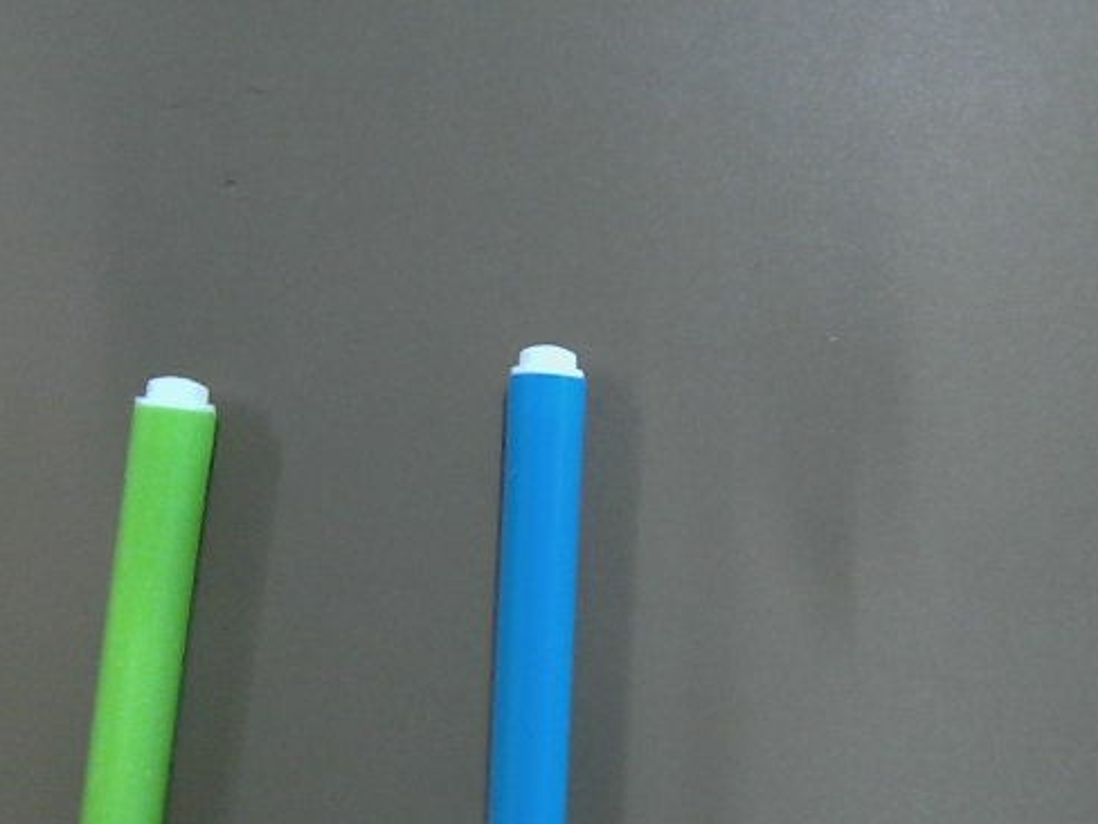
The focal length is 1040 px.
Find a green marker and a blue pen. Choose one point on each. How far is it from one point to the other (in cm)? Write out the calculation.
Green marker: pixel (174, 419), depth ≈ 20.9 cm
Blue pen: pixel (529, 683), depth ≈ 20.7 cm
Offset in the image plane ≈ 8.9 cm
Depth offset = 20.9 − 20.7 = 0.2 cm
Total distance = √(offset in the image plane² + depth offset²) = √(8.9² + 0.2²) = 8.9 cm
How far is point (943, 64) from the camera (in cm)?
23.1
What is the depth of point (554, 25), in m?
0.230
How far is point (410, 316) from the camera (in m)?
0.225
